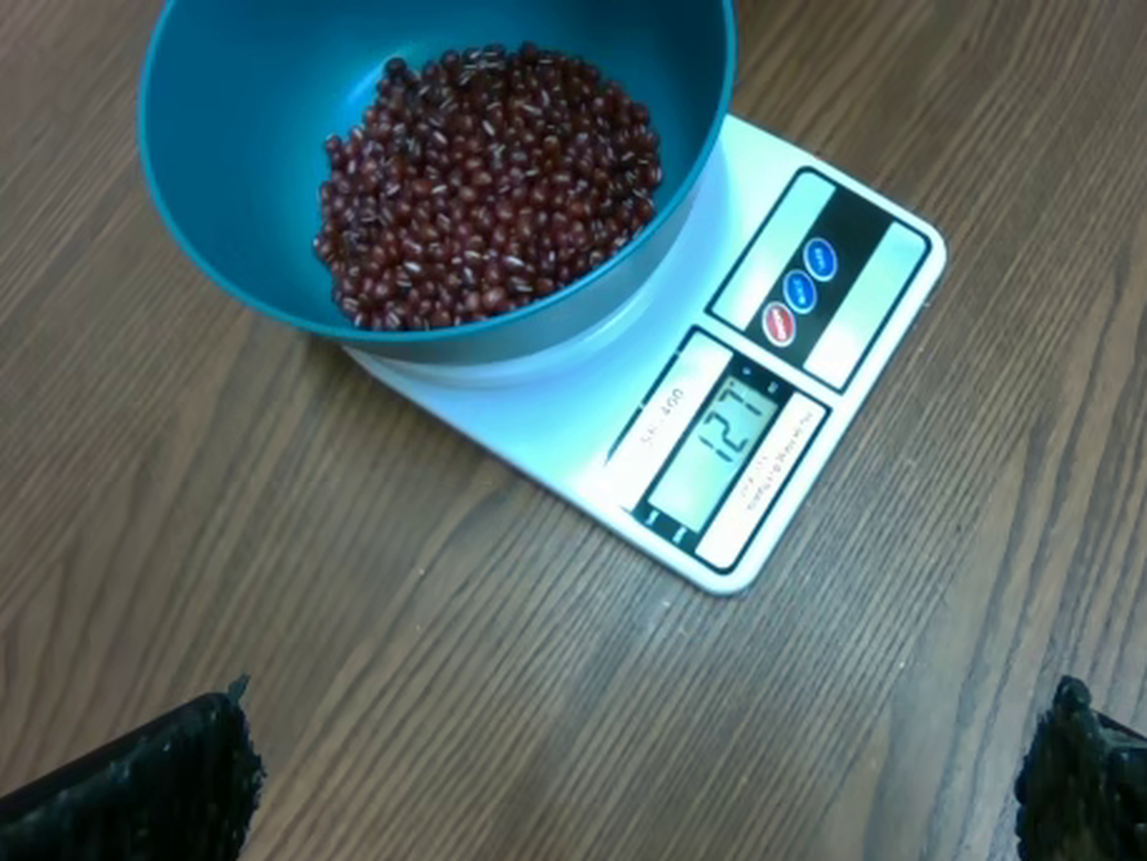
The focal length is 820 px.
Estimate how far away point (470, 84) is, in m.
0.27
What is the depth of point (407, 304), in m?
0.25
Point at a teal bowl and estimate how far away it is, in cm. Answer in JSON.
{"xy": [264, 66], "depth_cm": 26.2}
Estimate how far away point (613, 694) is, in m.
0.27
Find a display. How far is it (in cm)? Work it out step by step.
Location: (734, 422)
Opposite edges: (672, 518), (752, 390)
Size in the image = sqrt((752 - 672)^2 + (518 - 390)^2) = 151 px
True size ≈ 5.1 cm
Distance from the camera = focal length * true size / size in the image = 820 * 5.1 / 151 = 27.7 cm
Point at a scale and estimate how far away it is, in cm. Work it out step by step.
Location: (671, 417)
Opposite edges: (541, 482), (759, 128)
Size in the image = sqrt((759 - 541)^2 + (482 - 128)^2) = 416 px
True size ≈ 15.2 cm
Distance from the camera = focal length * true size / size in the image = 820 * 15.2 / 416 = 30.0 cm
